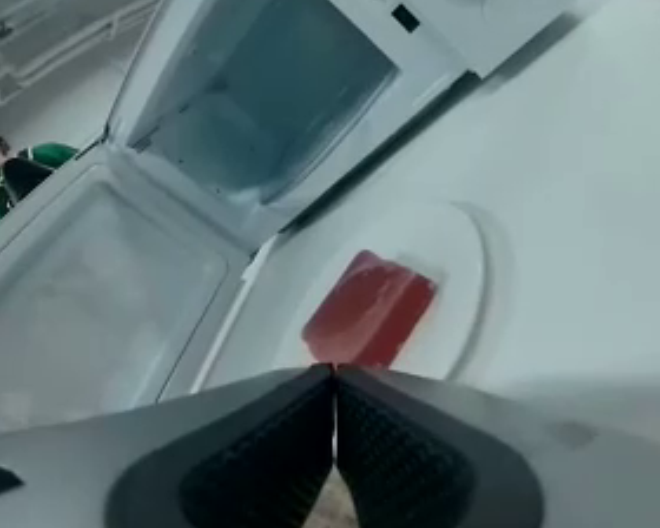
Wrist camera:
Depth comparison of the spot at 623,90 and the spot at 639,338: the farther is the spot at 623,90.
Seen from the camera, the spot at 41,418 lies further off than the spot at 380,354 by about 8.4 centimeters.
Of the pair the spot at 208,411 and the spot at 484,331, the one farther out is the spot at 484,331.
From the lens, the spot at 331,57 is about 48.0 centimeters away.
The straight-line distance between the spot at 331,57 and the spot at 41,418 is 56.0 centimeters.
